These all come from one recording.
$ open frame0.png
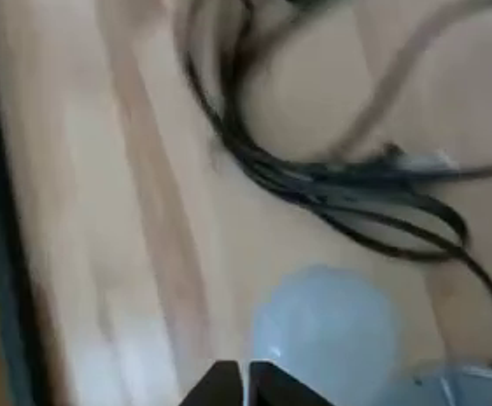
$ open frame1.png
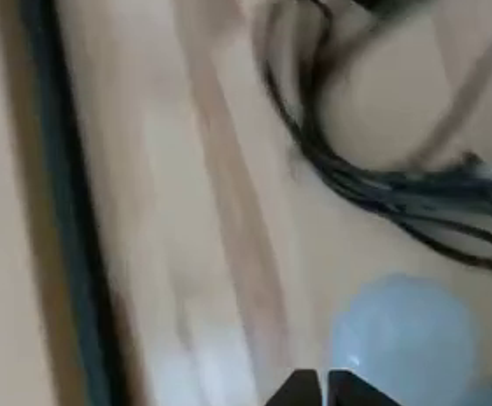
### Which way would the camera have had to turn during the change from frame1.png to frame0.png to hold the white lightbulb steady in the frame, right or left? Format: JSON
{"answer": "left"}

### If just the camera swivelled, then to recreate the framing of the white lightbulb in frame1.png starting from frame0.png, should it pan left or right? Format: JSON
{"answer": "left"}

